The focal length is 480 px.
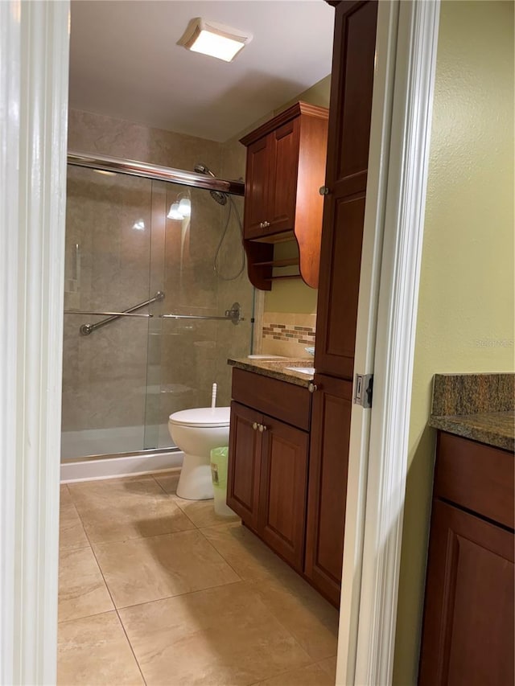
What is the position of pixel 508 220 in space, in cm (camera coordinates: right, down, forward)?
(67, -33, 129)

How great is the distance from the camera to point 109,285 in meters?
3.59

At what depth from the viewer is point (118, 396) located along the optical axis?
3646 mm

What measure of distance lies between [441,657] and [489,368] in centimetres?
73

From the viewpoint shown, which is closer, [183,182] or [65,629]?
[65,629]

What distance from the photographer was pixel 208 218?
3648mm

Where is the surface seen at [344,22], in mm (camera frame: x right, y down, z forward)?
(296, -1087, 1639)

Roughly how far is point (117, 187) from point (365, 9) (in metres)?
2.40

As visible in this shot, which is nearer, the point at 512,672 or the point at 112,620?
the point at 512,672

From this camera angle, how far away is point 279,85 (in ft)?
9.07

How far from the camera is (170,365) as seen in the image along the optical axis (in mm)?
3695

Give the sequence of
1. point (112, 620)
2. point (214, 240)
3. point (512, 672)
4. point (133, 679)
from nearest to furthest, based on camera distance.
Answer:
point (512, 672), point (133, 679), point (112, 620), point (214, 240)

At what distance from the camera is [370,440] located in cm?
118

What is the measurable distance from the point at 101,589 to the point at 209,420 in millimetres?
1034

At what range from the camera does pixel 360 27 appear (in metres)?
1.57

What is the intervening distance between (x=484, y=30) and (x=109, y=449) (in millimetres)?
3037

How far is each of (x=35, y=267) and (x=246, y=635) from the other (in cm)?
145

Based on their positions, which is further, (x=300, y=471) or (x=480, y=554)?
(x=300, y=471)

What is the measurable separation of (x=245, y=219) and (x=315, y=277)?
0.64 meters

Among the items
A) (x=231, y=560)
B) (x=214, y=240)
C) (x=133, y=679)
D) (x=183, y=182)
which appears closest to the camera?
(x=133, y=679)

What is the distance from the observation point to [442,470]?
120 centimetres

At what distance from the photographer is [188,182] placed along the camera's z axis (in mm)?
3133

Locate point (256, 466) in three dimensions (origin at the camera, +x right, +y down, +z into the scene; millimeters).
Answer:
(-5, 545, 2141)
